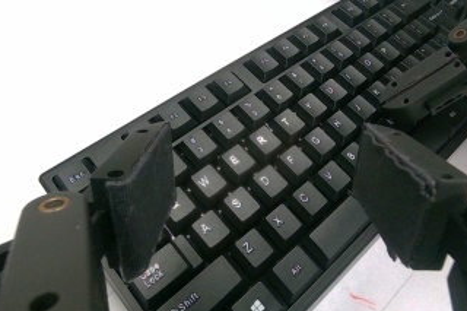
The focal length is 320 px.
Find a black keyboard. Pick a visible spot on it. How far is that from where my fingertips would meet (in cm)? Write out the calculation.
Where the fingertips would meet: pixel (257, 161), depth ≈ 10.8 cm
Black keyboard: pixel (267, 227), depth ≈ 14.9 cm
Ahead = object depth − fingertip depth = 14.9 − 10.8 = 4.1 cm
Right of the fingertips ≈ 0.6 cm
Down from the fingertips ≈ 2.9 cm
Distance = √(ahead² + right² + down²) = √(4.1² + 0.6² + 2.9²) = 5.1 cm
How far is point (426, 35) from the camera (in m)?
0.222
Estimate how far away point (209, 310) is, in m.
0.129
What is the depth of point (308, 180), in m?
0.164
